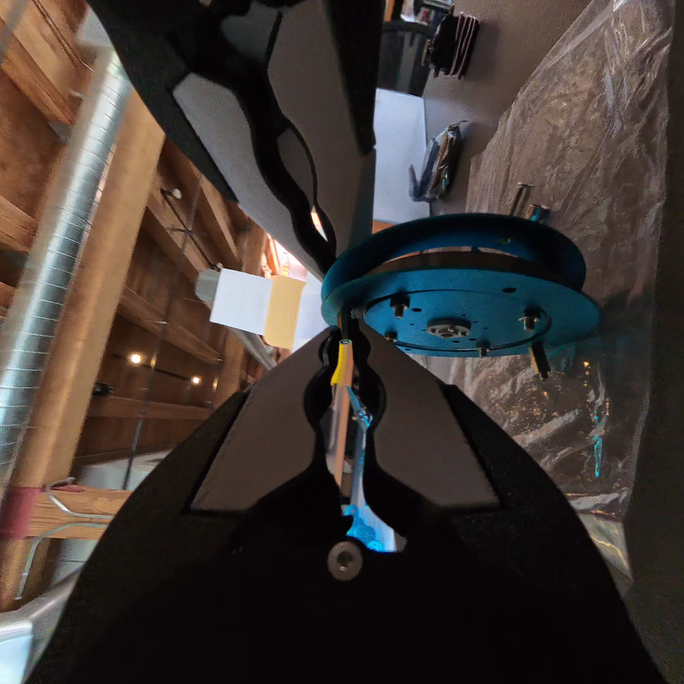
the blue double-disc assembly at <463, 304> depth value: 12 centimetres
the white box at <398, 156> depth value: 47 centimetres
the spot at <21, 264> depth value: 270 centimetres
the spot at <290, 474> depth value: 7 centimetres
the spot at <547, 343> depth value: 15 centimetres
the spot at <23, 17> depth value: 233 centimetres
